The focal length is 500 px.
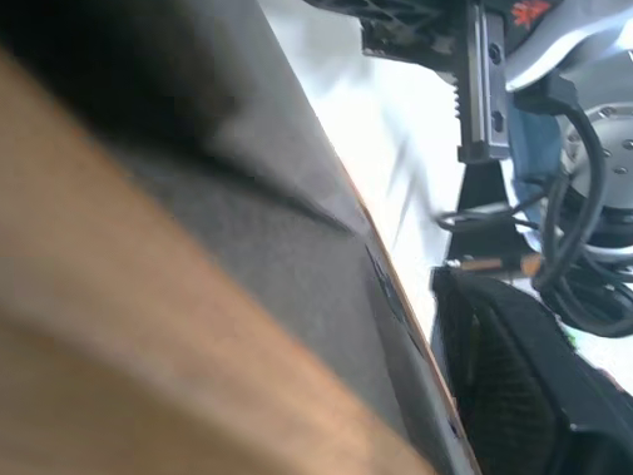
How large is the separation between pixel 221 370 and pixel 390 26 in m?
0.12

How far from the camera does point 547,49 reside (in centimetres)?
14.5

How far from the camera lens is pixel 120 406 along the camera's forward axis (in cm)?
6.8

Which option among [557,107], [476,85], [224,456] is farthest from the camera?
[557,107]

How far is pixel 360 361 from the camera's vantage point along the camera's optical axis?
79mm

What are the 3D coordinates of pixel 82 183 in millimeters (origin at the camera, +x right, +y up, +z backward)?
(-37, 8, -76)

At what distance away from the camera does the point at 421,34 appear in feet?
0.49

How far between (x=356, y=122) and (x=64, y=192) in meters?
0.24

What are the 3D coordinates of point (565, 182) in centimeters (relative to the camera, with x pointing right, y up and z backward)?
(12.9, 2.9, -26.1)

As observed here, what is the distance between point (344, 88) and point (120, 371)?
247mm

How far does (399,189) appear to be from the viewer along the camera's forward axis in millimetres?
359

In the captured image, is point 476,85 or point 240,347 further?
point 476,85

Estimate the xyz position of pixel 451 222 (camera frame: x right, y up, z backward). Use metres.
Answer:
(0.120, 0.013, -0.445)

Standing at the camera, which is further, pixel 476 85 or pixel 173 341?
pixel 476 85

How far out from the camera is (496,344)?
76 mm

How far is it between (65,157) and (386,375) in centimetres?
6.1

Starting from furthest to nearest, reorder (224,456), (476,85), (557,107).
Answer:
(557,107) > (476,85) > (224,456)

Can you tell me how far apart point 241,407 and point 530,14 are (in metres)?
0.13

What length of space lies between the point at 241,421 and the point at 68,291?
0.098ft

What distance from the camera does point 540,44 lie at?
5.67 inches

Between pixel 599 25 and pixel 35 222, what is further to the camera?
pixel 599 25

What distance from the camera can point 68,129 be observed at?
3.24 inches

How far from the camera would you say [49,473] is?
2.71 inches
